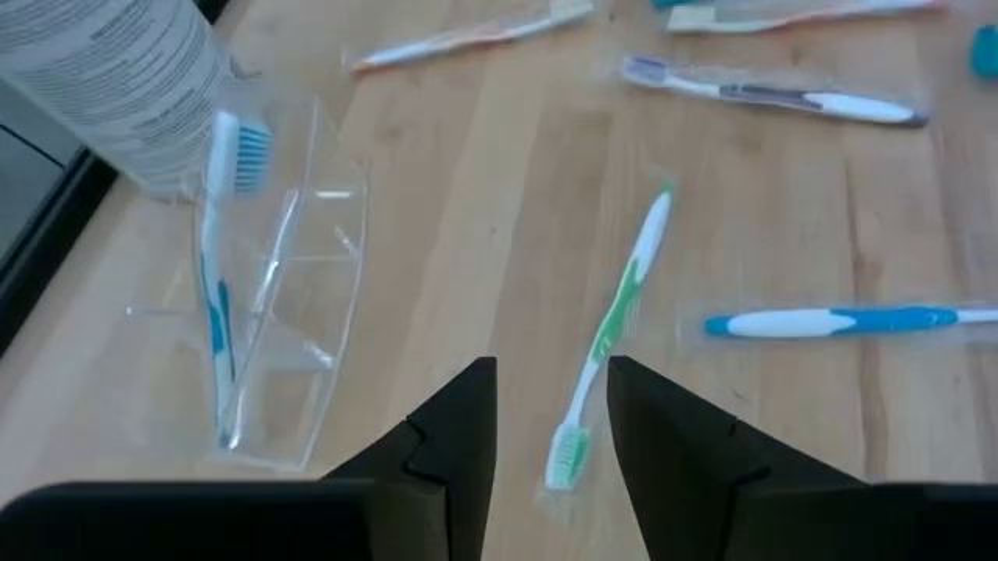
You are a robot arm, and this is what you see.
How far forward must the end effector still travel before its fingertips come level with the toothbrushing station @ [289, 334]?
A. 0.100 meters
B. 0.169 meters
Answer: B
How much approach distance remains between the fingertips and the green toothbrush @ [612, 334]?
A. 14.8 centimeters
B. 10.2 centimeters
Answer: A
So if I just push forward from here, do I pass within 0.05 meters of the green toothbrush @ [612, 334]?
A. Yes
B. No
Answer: B
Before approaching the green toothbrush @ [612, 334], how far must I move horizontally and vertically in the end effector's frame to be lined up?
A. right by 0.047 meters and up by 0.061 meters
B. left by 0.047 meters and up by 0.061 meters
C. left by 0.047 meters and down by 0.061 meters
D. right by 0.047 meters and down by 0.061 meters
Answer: D
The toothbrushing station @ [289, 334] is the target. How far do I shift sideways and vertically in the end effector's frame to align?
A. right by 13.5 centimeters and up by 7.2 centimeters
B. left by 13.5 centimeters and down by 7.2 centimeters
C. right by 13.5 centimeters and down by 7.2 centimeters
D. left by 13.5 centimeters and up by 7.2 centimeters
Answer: B
